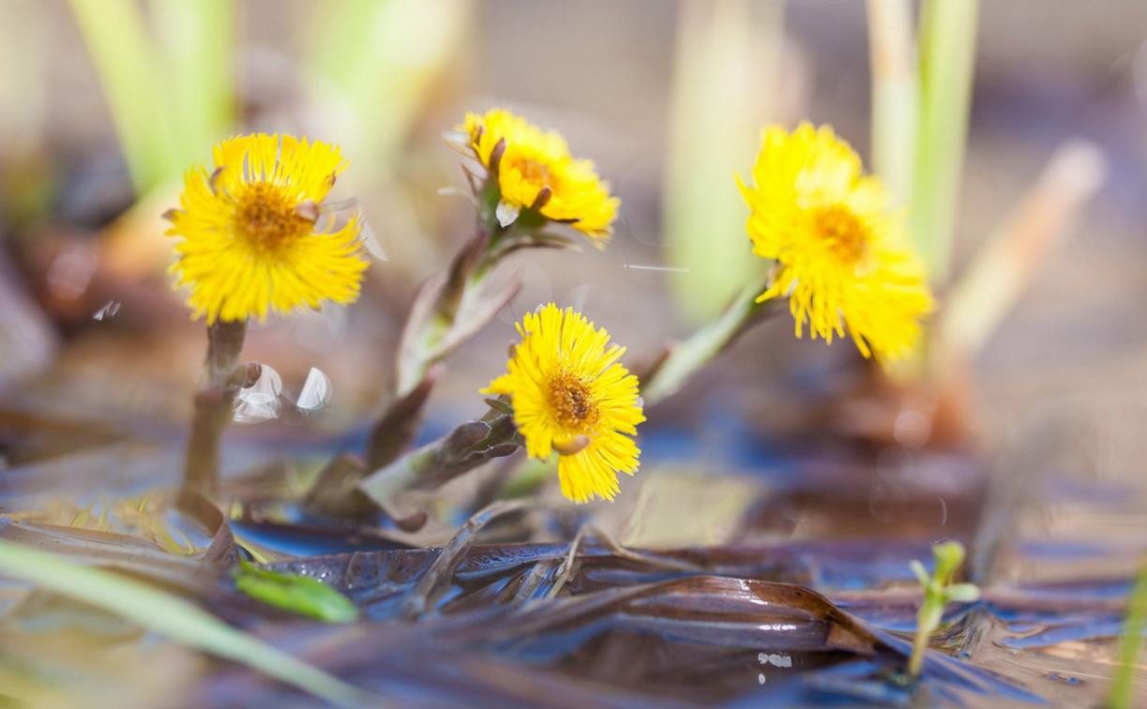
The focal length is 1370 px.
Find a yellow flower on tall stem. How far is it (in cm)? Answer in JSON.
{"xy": [255, 262], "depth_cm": 17.7}
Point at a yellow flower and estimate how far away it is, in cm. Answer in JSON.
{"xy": [834, 242], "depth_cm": 19.1}
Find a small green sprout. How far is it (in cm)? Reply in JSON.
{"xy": [937, 595], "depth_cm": 17.1}
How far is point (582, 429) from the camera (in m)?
0.18
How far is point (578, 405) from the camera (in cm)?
17.6
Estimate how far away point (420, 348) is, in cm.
20.4
